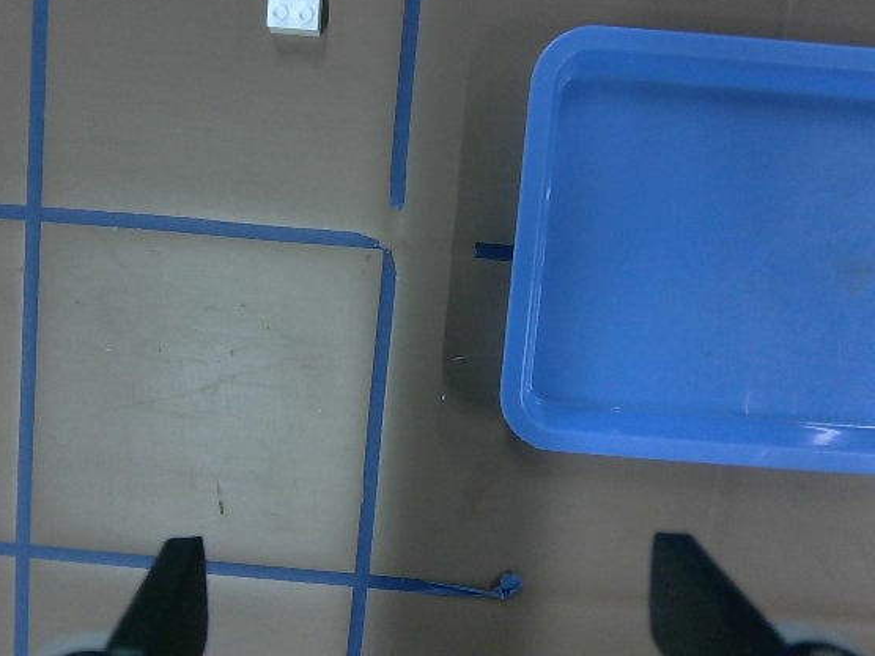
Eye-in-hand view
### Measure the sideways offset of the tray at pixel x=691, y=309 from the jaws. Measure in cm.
Right 19.8 cm.

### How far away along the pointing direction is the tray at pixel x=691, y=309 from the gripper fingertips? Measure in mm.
About 327 mm.

